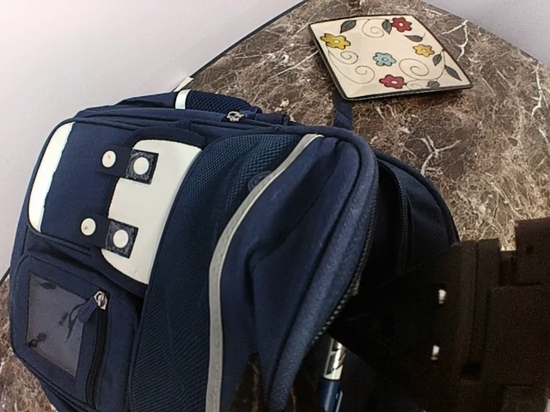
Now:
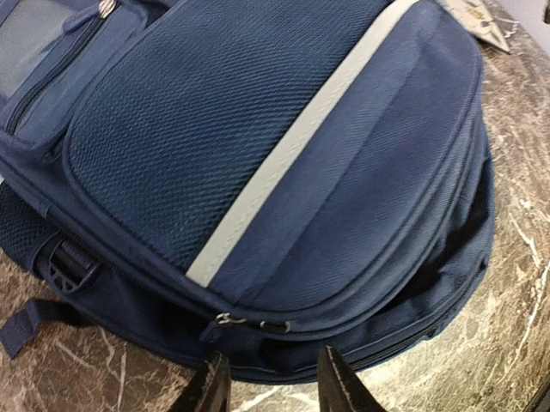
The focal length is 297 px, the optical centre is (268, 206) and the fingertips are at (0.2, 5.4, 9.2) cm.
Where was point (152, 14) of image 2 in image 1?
[137, 308]
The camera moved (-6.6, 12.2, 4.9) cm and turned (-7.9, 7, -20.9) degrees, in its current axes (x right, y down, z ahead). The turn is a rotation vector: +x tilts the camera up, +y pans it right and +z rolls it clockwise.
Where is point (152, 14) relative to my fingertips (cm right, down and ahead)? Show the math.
In image 1: (137, 308)
Lens distortion: too large to triangulate
Depth by eye ~ 14.2 cm
Right of the camera ~ -6.9 cm
Down from the camera ~ -11.5 cm
Offset = (right, down, depth) - fingertips = (-6.9, -11.5, 14.2) - (0.2, 5.4, 9.2) = (-7.1, -16.9, 5.0) cm
Is that point where the fingertips would close? no
